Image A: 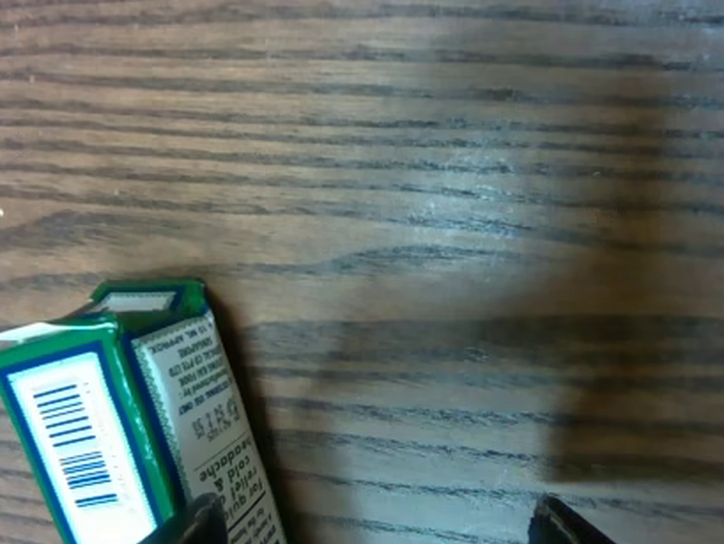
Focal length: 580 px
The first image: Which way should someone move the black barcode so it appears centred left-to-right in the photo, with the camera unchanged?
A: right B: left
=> A
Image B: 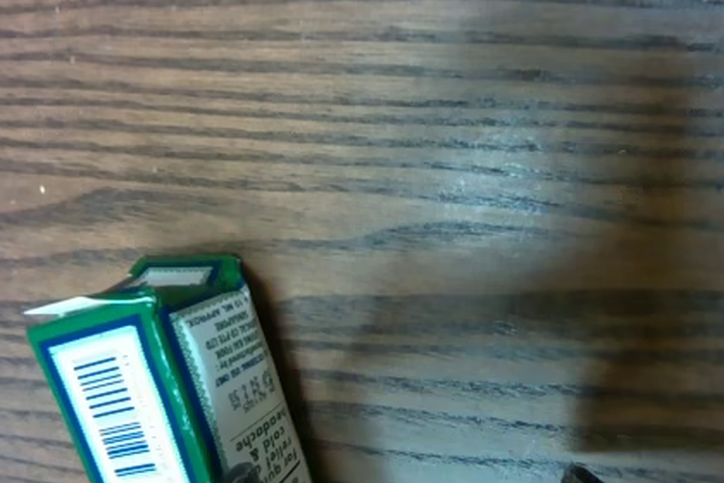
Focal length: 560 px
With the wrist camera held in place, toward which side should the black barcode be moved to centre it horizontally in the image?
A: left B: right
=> B
